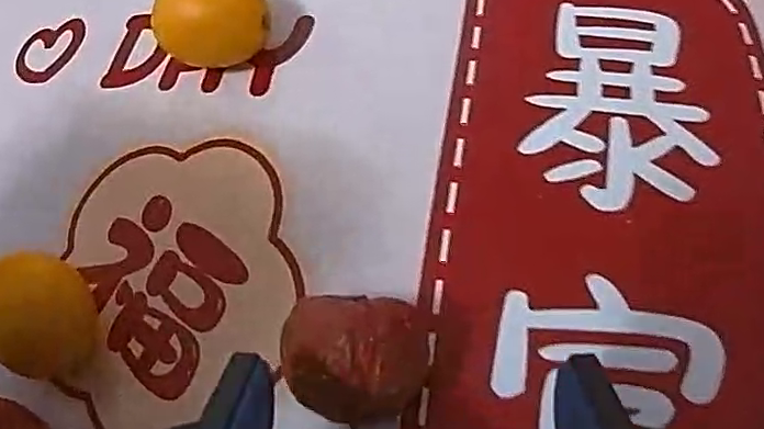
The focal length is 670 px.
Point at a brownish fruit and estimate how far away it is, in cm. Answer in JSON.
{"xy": [352, 351], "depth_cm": 13.3}
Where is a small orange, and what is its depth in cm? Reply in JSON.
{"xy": [212, 14], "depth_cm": 18.0}
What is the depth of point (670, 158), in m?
0.170
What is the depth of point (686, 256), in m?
0.157
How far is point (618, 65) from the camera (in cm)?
18.6
